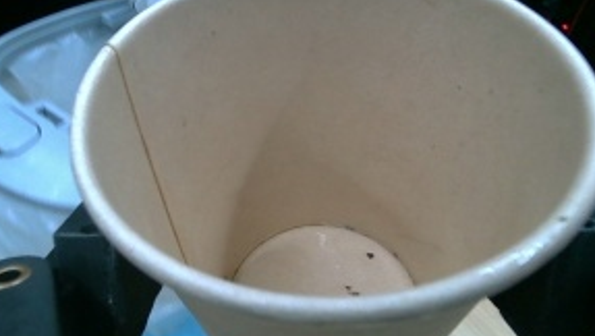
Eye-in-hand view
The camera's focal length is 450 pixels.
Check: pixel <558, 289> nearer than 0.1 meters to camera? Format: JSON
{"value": true}

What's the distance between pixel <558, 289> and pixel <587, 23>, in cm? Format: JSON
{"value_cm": 209.6}

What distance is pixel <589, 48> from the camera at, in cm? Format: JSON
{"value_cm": 181.0}

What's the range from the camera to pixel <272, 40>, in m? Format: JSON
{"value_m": 0.098}

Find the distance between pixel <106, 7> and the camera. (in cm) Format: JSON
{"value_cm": 31.3}

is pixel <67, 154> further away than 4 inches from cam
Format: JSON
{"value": true}

